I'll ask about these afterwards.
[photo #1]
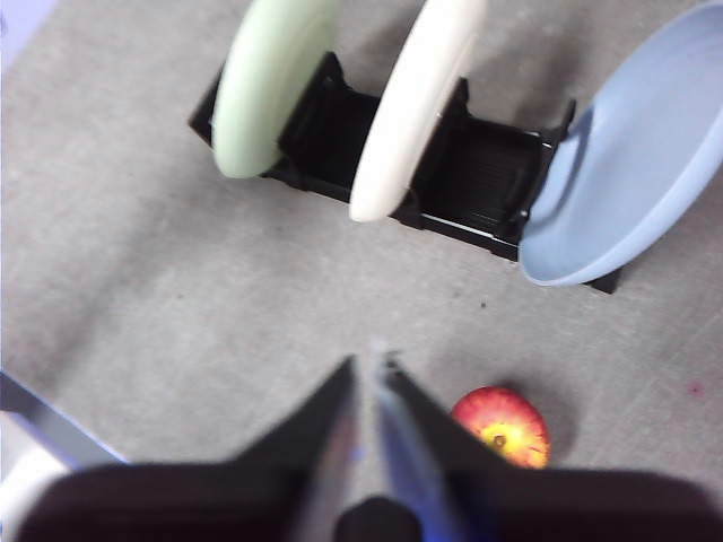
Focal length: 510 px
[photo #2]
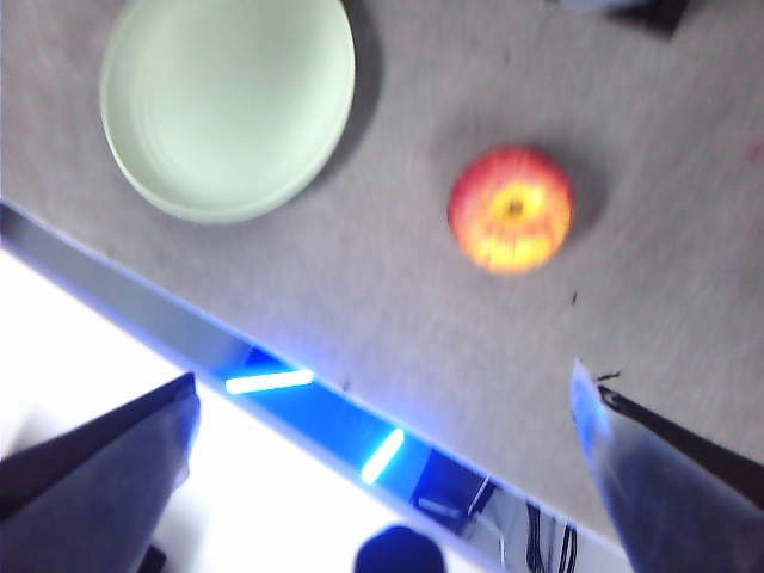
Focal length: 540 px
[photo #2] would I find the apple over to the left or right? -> right
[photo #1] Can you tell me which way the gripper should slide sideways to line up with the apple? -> right
